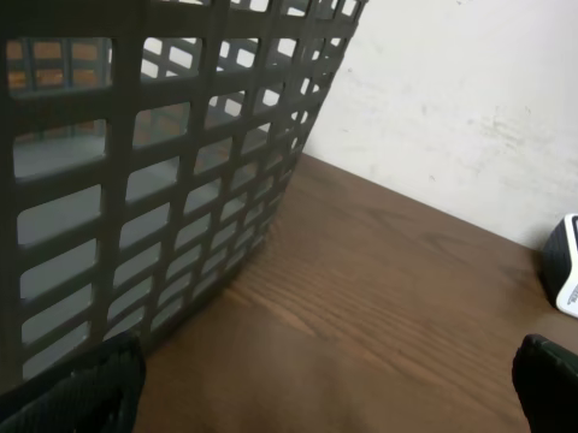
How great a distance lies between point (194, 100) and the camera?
0.481ft

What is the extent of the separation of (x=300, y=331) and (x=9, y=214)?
250 millimetres

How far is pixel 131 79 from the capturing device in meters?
0.116

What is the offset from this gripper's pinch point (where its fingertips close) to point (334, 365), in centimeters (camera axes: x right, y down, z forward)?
(2.7, 8.2, 20.8)

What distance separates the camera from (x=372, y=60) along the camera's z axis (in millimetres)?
539

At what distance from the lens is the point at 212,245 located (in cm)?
24.9

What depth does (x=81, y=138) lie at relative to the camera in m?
0.396

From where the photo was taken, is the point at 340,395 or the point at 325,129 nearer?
the point at 340,395

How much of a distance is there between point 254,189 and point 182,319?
11.1cm

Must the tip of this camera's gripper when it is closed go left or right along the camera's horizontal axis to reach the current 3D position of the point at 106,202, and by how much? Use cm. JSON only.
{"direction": "left", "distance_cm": 6.9}

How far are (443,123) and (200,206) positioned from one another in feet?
1.478

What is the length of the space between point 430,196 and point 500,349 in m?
0.280

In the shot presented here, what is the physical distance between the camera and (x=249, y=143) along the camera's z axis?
0.222 meters

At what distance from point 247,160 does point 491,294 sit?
0.366 metres

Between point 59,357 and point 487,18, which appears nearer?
point 59,357

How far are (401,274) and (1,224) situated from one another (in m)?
0.380

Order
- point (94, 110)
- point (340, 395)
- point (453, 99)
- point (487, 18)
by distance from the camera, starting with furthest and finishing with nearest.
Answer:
point (453, 99), point (487, 18), point (340, 395), point (94, 110)

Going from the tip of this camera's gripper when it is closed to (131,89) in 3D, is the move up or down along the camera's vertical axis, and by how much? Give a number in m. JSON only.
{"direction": "up", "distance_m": 0.071}

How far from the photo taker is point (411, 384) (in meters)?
0.306

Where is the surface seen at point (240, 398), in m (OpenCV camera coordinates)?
(-0.032, 0.121, 0.263)

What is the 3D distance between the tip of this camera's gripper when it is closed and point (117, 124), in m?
0.089

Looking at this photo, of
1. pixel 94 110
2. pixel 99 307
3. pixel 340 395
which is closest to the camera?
pixel 94 110

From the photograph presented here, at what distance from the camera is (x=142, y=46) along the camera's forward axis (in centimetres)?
11.3

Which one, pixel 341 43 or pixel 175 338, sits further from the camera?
pixel 175 338

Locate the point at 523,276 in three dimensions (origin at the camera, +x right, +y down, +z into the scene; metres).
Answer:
(0.313, 0.080, 0.492)

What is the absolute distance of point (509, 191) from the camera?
545 mm

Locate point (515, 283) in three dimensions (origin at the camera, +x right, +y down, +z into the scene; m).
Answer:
(0.291, 0.086, 0.474)
